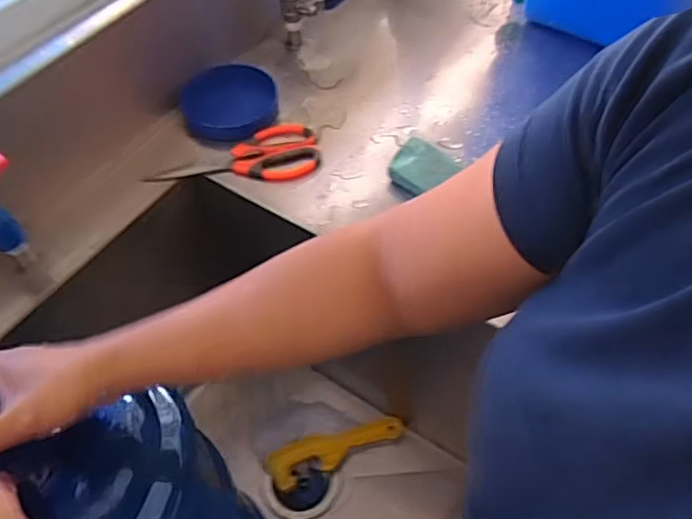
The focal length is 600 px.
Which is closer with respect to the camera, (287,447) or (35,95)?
(35,95)

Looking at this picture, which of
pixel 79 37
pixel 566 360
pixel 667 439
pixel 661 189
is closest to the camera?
pixel 667 439

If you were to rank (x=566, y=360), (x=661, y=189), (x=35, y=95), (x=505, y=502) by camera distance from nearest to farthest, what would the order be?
1. (x=661, y=189)
2. (x=566, y=360)
3. (x=505, y=502)
4. (x=35, y=95)

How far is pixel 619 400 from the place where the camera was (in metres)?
0.225

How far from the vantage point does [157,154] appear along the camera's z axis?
744 mm

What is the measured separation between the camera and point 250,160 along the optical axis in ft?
2.361

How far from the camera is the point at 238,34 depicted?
81.2 cm

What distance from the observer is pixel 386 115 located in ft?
2.509

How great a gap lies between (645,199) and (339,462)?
0.734 metres

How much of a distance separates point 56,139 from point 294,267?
16.86 inches

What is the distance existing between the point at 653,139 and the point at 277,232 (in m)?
0.494

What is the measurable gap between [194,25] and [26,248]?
34.7 cm

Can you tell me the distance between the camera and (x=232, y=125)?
2.404 ft

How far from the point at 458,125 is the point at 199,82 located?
33.1 cm

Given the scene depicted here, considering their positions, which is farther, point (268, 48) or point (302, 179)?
point (268, 48)

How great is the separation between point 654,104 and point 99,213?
1.954ft

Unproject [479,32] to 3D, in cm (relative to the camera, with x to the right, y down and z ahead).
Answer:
(19.1, -32.4, 85.7)

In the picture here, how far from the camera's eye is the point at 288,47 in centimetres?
86.1

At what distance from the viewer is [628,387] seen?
0.728 feet

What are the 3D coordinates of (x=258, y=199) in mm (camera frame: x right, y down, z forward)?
(-99, -69, 689)

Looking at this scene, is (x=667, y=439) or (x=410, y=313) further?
(x=410, y=313)

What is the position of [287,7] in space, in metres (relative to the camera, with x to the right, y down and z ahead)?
(-0.078, -0.333, 0.799)

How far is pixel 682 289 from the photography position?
0.209 m
